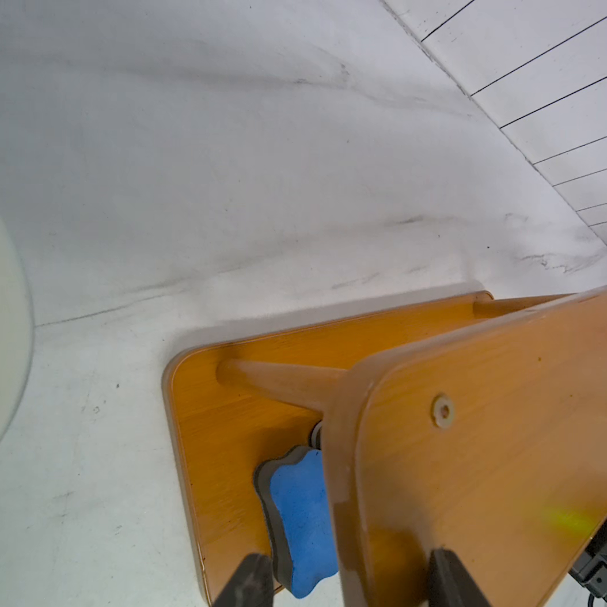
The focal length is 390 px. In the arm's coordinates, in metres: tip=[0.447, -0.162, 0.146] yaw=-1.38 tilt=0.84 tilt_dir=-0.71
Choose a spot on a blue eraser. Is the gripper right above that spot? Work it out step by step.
Blue eraser: pixel (303, 513)
Going straight down, the gripper lands at: (339, 567)
Error right in the picture ≈ 0.059 m, ignoring height (the point only appears left of the landing spot because of the viewpoint)
Error up in the picture ≈ -0.031 m, ignoring height (the point only appears above the landing spot because of the viewpoint)
Picture right, in the arm's axes = (cos(yaw), sin(yaw)) = (cos(-1.38), sin(-1.38)) = (0.190, -0.982)
Picture up, in the arm's axes = (-sin(yaw), cos(yaw)) = (0.982, 0.190)
Move = error right · picture right + error up · picture up = 0.059 · (0.190, -0.982) + (-0.031) · (0.982, 0.190) = (-0.019, -0.064) m
Goal = tip + move = (0.447, -0.162) + (-0.019, -0.064) = (0.428, -0.226) m
Distance to move = √((-0.019)² + (-0.064)²) = 0.067 m
Lined up (within 0.02 m)? 0.067 ≥ 0.02, so no
